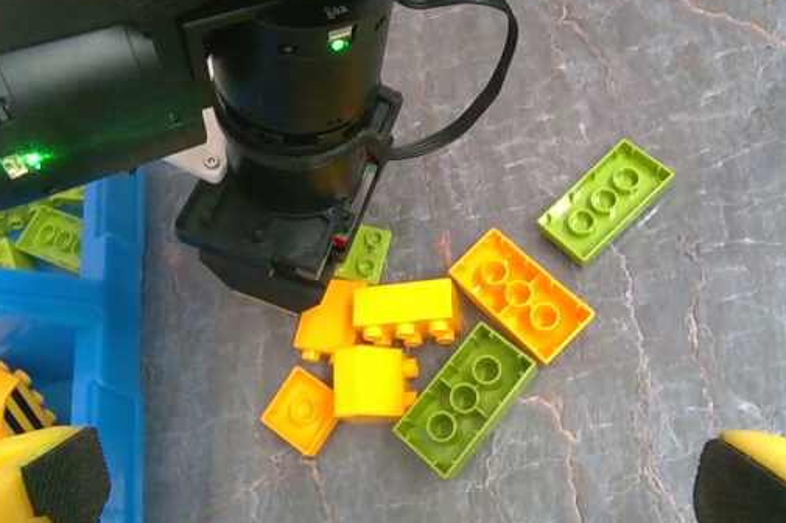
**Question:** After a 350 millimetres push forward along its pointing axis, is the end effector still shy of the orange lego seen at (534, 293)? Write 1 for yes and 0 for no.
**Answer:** 0

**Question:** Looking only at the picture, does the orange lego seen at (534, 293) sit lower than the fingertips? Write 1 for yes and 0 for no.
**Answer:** 0.

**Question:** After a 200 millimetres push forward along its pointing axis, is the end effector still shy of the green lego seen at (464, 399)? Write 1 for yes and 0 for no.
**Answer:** 0

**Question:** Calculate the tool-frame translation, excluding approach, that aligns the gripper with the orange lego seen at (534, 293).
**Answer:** Right: 62 millimetres and down: 79 millimetres.

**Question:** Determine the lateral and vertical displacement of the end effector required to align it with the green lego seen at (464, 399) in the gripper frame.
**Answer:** Right: 29 millimetres and down: 121 millimetres.

